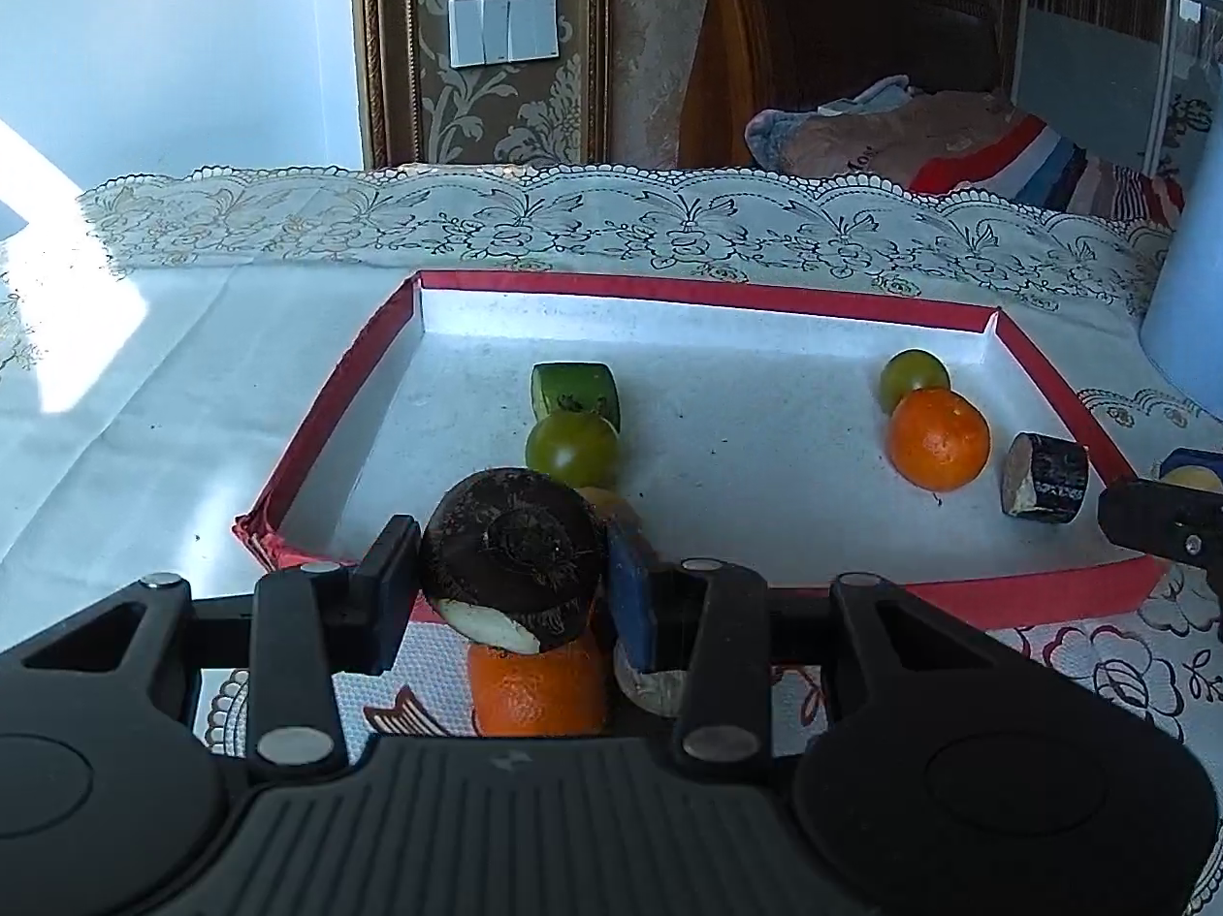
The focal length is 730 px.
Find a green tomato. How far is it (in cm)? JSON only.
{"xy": [574, 450], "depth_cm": 24.5}
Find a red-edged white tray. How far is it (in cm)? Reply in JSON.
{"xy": [752, 424], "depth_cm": 29.8}
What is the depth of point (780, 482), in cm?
26.7
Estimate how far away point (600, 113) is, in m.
1.045
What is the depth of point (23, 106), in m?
0.627
